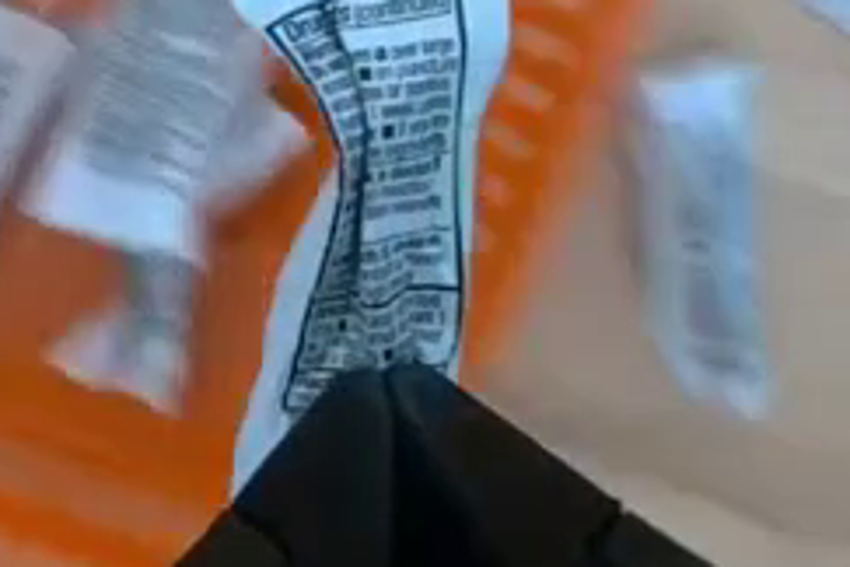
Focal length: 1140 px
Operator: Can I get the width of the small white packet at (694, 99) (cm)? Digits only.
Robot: 1.8
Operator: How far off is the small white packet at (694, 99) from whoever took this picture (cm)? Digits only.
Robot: 18.5
